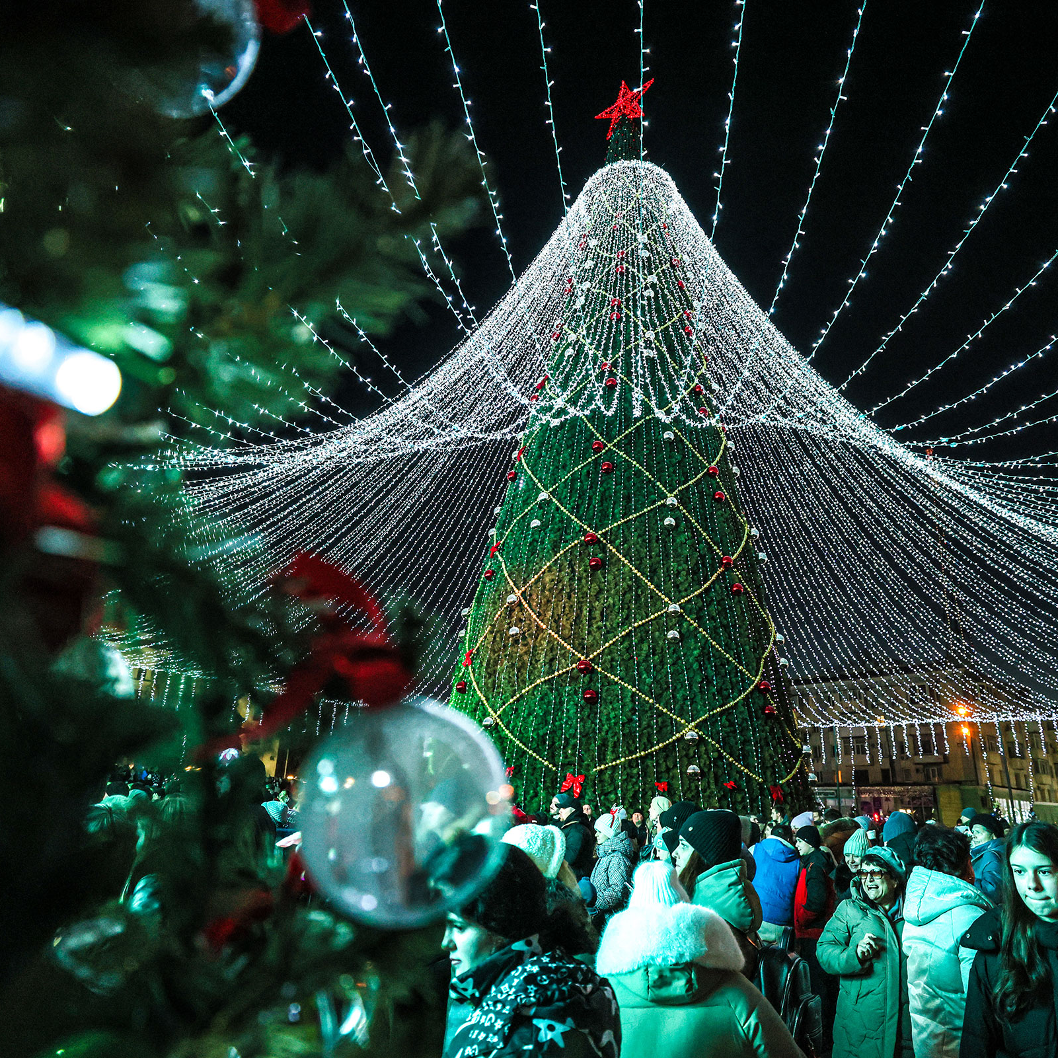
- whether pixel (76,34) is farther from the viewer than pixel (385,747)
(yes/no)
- no
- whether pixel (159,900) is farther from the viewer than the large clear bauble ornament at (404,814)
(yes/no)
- no
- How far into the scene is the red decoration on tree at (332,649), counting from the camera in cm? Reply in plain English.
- In this image, the depth of the red decoration on tree at (332,649) is roughly 37.2 cm.
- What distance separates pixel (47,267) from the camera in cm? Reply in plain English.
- From the lens, pixel (47,267) is about 33.3 cm away.
